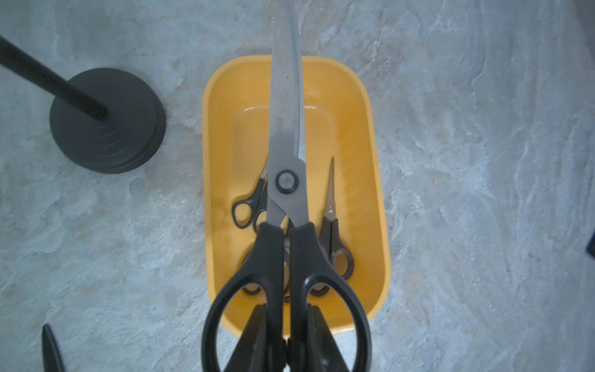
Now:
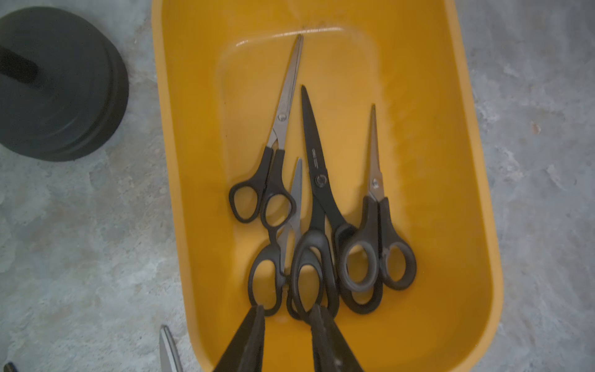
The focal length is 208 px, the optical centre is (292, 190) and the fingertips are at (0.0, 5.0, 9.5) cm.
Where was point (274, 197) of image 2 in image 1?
[263, 212]
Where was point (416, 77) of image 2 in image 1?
[356, 146]
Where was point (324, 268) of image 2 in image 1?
[291, 261]
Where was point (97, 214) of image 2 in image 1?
[132, 214]
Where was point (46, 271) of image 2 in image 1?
[86, 254]
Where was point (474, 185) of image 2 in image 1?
[379, 215]
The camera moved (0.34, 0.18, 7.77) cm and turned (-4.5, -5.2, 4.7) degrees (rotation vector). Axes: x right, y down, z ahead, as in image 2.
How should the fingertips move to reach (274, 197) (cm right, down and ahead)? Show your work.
Match in image 1: (263, 212)
Lens distortion: small
Corrected for the turn = (263, 212) rotated by (4.5, 5.2, -4.7) degrees = (283, 197)
Disparity in x = 283 - 274 = 9 px, too small to triangulate
Depth ≈ 16.2 cm
Right of the camera = (x - centre x) · depth / focal length = (274 - 292) · 16.2 / 208 = -1.4 cm
Down from the camera = (y - centre y) · depth / focal length = (197 - 190) · 16.2 / 208 = 0.5 cm
Offset = (right, down, depth) - fingertips = (-1.4, 0.5, 16.2) - (0.0, 5.0, 9.5) = (-1.4, -4.5, 6.7) cm
Is that point where the fingertips would close? no
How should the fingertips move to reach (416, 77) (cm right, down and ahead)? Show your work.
Match in image 1: (356, 146)
Lens distortion: small
Corrected for the turn = (356, 146) rotated by (4.5, 5.2, -4.7) degrees = (374, 121)
Disparity in y = 121 - 77 = 44 px
Pixels from centre = 121 - 190 = -69 px
Depth = (focal length · move down - pixels from centre · move ahead) / disparity = (208 · 0.18 - (-69) · 7.77) / 44 = (37.44 - (-536.13)) / 44 = 573.57 / 44 = 13.0 cm
Right of the camera ≈ 7.8 cm
Down from the camera ≈ -6.6 cm
Offset = (right, down, depth) - fingertips = (7.8, -6.6, 13.0) - (0.0, 5.0, 9.5) = (7.8, -11.6, 3.5) cm
Is that point where the fingertips would close? no
